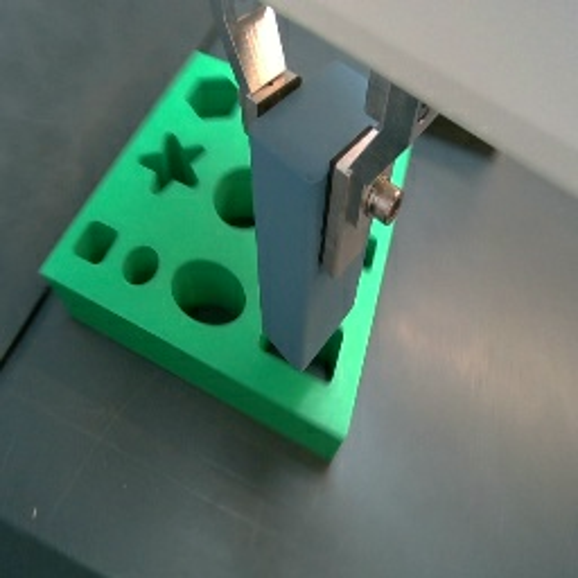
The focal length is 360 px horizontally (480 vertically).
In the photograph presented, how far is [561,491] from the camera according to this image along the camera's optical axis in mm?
257

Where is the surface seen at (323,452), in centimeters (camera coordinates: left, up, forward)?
(-2.9, -8.5, 24.7)

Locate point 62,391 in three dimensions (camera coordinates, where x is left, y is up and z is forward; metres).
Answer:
(0.166, -0.057, 0.264)

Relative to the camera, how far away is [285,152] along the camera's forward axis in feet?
0.386

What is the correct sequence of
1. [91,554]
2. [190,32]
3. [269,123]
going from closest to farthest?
[269,123] < [91,554] < [190,32]

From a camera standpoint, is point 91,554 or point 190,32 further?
point 190,32

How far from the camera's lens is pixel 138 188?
0.285m

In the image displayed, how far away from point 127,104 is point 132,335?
0.208 m

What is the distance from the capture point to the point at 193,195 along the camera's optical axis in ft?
0.934

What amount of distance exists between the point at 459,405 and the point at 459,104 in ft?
0.843

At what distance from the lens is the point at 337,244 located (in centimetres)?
12.7

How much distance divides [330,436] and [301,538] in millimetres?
59

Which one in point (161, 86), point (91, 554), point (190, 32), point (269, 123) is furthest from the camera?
point (190, 32)

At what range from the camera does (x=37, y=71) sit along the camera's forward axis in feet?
0.962

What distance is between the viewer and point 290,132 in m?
0.122

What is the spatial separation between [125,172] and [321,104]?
0.217m

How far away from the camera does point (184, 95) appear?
1.096 ft

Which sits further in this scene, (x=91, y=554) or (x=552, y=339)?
(x=552, y=339)

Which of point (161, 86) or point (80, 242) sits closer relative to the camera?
point (80, 242)

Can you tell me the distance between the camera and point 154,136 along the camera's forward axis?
310mm

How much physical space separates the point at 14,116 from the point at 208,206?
0.535 feet

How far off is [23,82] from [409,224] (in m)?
0.352

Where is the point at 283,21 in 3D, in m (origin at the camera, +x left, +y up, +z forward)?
(-0.002, 0.283, 0.489)
